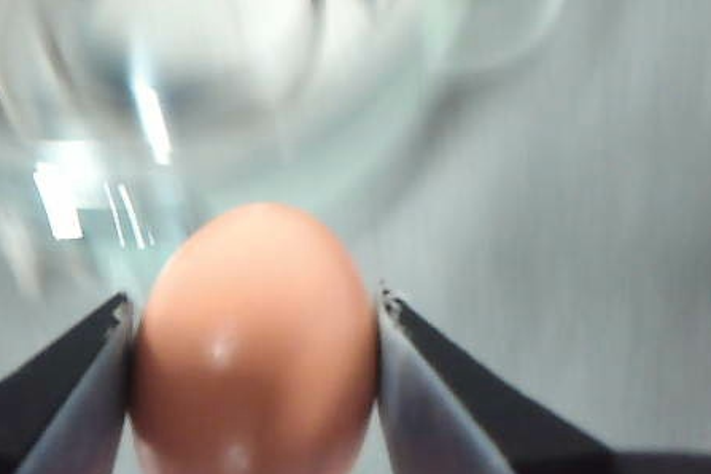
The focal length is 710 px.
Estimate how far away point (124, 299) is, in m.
0.125
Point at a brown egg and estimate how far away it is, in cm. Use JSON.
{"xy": [255, 366], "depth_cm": 10.2}
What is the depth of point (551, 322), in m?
0.316
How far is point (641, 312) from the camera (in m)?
0.313
